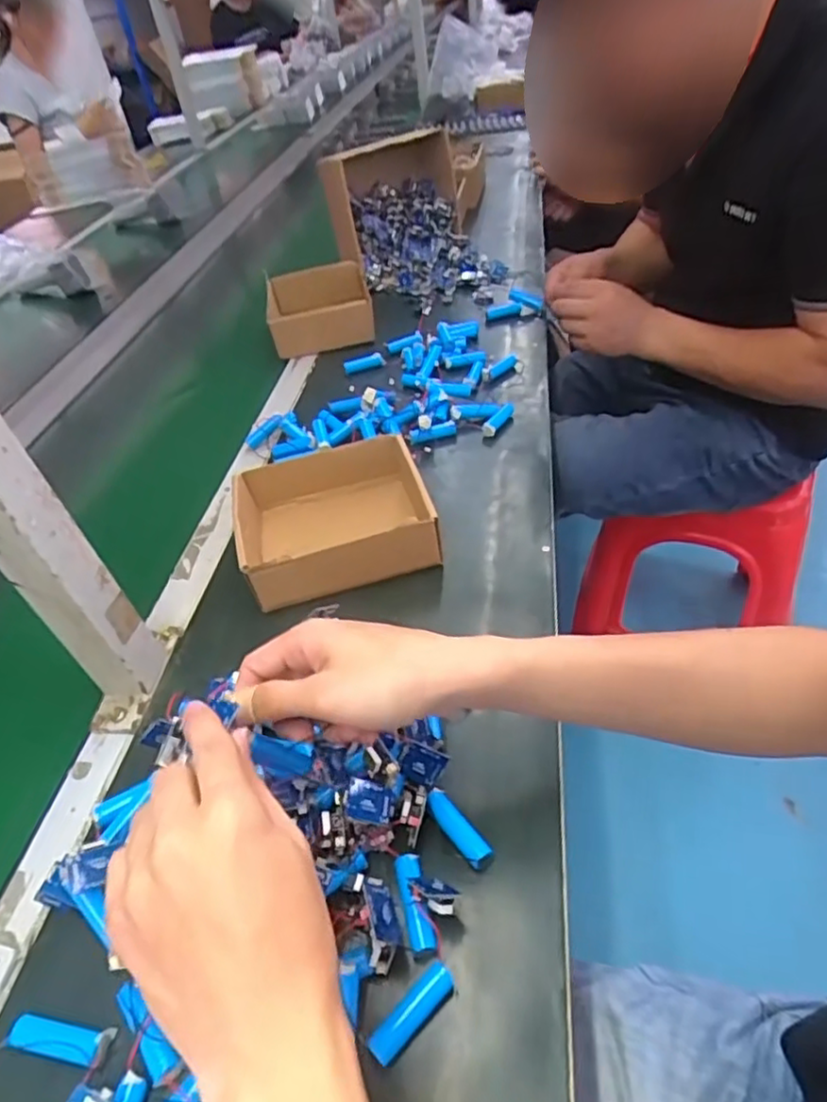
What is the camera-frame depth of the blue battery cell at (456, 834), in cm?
39.1
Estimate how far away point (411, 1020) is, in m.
0.325
